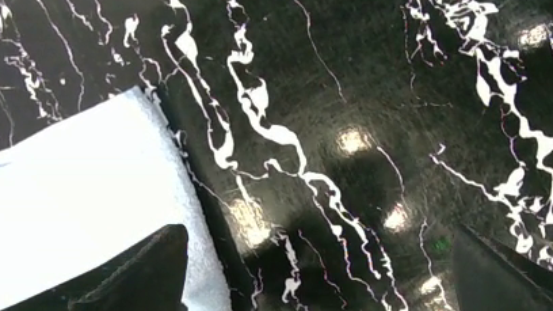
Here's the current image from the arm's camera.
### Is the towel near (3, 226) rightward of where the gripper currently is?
no

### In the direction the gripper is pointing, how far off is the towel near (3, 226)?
17.6 cm

